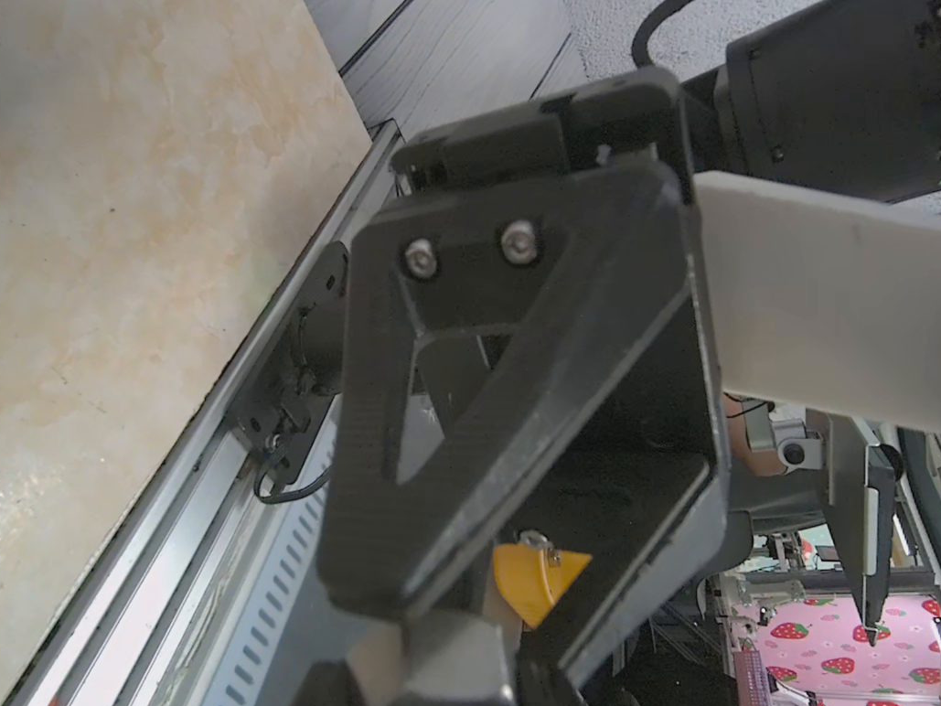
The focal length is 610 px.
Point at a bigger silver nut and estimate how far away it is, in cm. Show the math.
Pixel: (435, 668)
Endpoints: (367, 705), (514, 692)
Span in pixels = √((514 − 367)² + (705 − 692)²) = 148 px
Actual span ≈ 1.9 cm
Depth = focal length × actual span / span in pixels = 610 × 1.9 / 148 = 7.8 cm
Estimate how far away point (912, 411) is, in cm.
11.3
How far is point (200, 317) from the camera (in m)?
0.390
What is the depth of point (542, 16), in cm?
63.2
